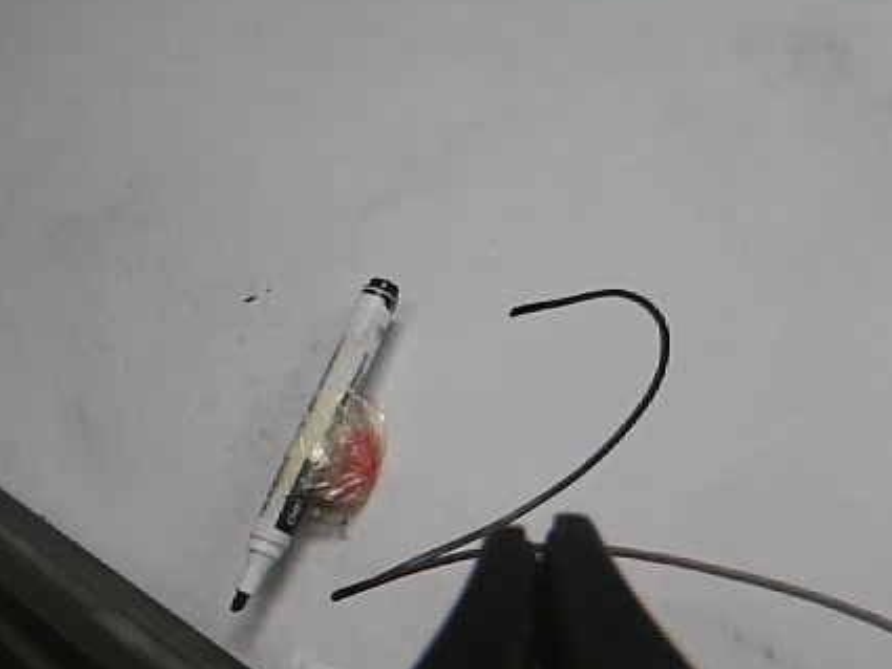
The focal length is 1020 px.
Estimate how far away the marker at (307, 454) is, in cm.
38.4
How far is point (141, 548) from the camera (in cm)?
42.4
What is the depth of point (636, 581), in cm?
33.8
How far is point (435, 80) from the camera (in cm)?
49.9
